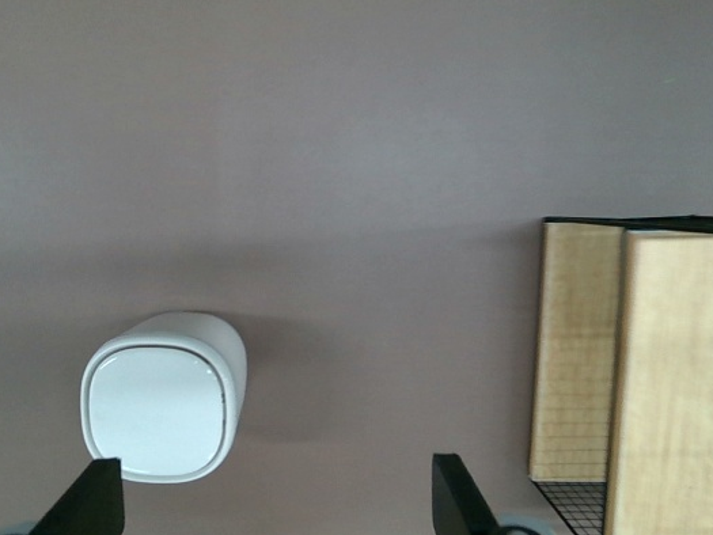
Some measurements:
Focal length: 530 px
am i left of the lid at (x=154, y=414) No
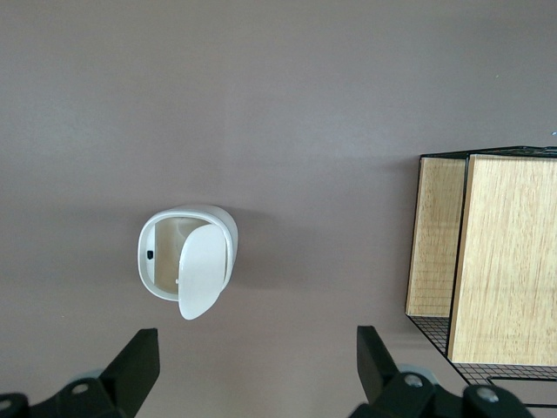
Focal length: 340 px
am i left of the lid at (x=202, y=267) No
